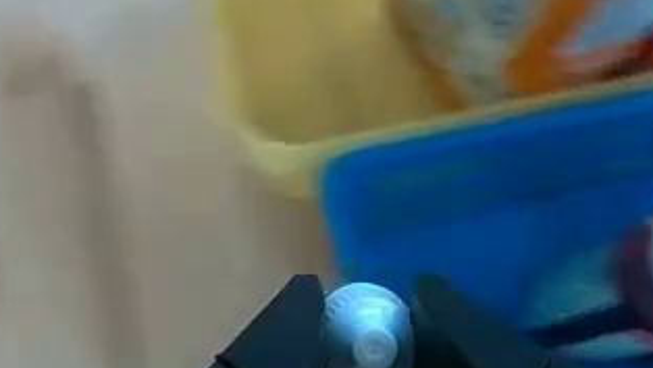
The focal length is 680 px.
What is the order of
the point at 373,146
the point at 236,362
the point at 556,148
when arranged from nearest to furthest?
1. the point at 236,362
2. the point at 373,146
3. the point at 556,148

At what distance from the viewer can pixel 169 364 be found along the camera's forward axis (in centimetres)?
22.5

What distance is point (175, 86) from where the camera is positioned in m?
0.261

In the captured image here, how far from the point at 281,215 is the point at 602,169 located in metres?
0.115

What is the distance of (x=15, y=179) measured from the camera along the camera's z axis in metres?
0.242

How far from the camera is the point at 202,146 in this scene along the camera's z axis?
0.253 metres

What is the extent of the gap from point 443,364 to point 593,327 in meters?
0.125

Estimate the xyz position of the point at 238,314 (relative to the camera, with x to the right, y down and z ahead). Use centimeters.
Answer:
(-3.1, 4.5, 23.3)

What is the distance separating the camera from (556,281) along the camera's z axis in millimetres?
217

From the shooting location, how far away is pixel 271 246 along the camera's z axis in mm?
243

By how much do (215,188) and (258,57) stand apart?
57 mm

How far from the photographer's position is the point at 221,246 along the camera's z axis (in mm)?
241

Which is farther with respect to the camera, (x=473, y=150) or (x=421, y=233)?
(x=421, y=233)

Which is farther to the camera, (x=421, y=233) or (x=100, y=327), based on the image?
(x=421, y=233)

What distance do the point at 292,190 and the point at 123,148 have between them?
0.213ft

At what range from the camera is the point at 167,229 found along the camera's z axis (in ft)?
0.791

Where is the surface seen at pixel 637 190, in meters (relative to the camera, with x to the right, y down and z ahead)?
(0.118, 0.002, 0.260)
